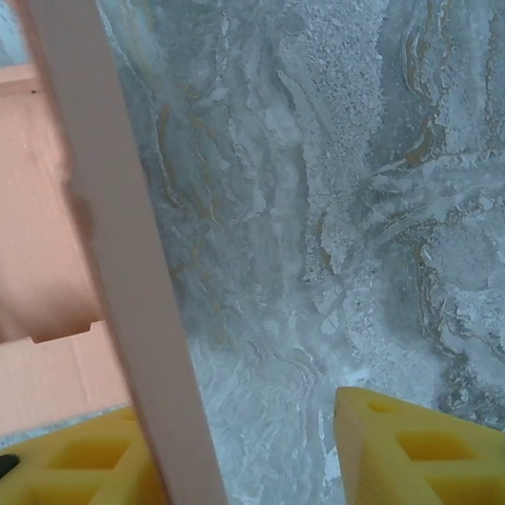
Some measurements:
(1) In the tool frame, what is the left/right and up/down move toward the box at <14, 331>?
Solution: Shift 133 mm left and 62 mm down.
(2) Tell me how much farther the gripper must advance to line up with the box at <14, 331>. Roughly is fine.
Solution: The box at <14, 331> is 113 mm ahead.
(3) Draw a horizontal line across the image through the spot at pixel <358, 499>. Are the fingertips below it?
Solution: No.
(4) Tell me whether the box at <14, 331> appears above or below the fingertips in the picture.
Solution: In the picture, the box at <14, 331> is above the fingertips.
